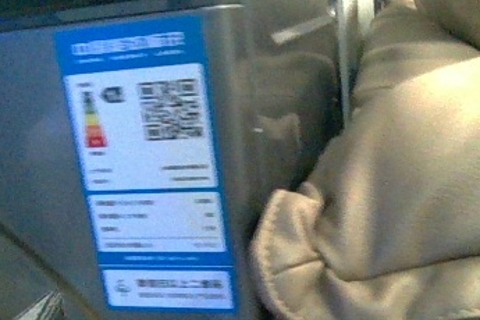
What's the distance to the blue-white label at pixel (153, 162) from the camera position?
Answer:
Depth: 0.241 metres.
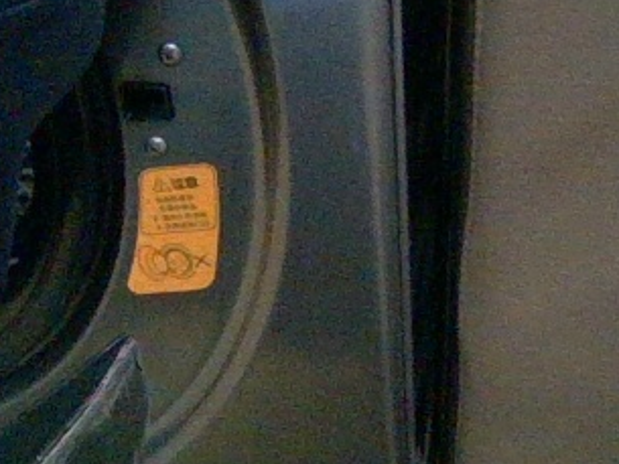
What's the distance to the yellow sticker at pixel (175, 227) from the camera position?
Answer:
Depth: 0.319 metres.
